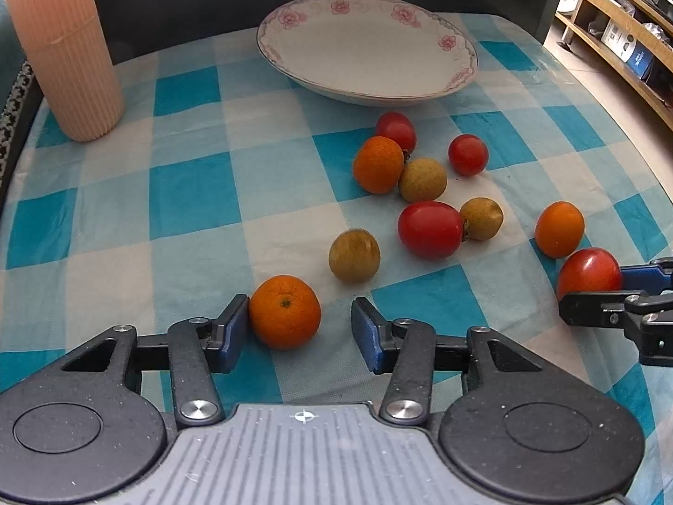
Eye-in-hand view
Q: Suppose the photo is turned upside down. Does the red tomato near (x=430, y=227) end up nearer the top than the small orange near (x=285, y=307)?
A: no
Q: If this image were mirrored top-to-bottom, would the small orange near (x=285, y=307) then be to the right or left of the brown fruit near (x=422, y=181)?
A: left
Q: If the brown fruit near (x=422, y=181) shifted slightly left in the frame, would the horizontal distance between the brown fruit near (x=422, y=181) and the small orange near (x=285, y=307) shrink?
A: yes
